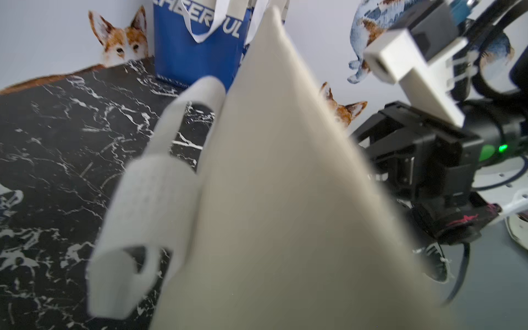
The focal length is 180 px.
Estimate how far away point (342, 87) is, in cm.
56.8
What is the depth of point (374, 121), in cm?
19.6
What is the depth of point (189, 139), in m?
0.374
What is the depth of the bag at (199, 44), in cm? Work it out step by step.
Actual size: about 19.8 cm
Opposite edges: (154, 44), (244, 44)
Apparent size = 244 - 154 = 90 px
Depth = focal length * actual size / apparent size = 180 * 19.8 / 90 = 39.6 cm
